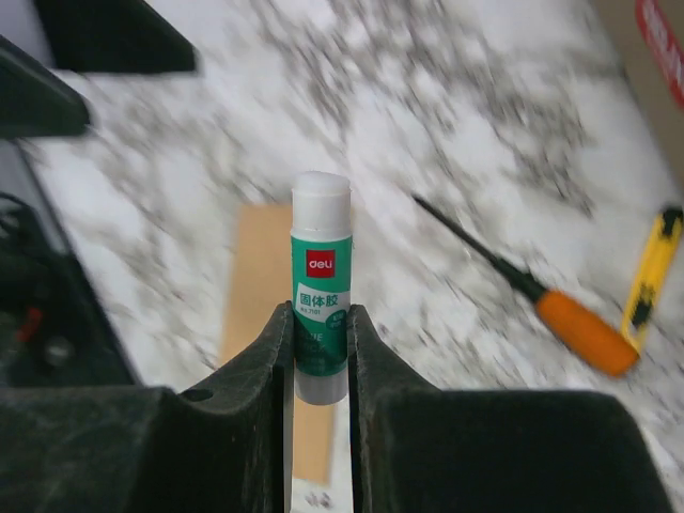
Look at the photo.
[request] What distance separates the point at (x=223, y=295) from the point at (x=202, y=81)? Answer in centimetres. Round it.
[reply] 23 centimetres.
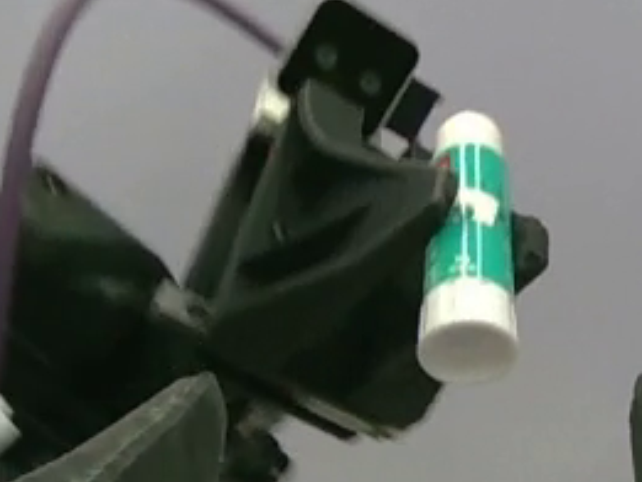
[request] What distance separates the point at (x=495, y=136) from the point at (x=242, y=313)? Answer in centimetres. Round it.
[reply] 8 centimetres.
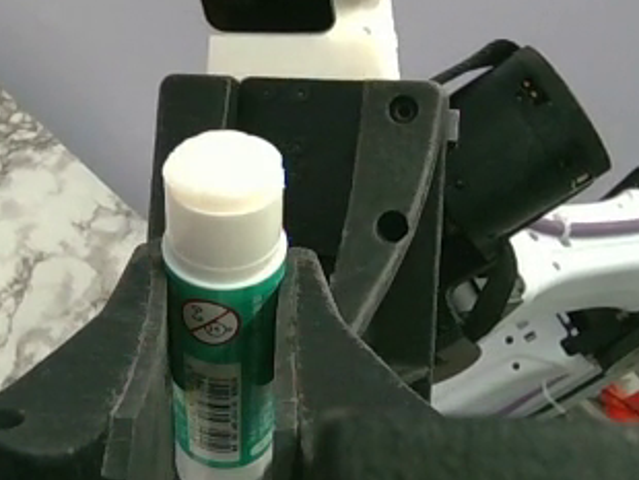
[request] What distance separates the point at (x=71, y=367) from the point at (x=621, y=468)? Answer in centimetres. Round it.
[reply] 7 centimetres.
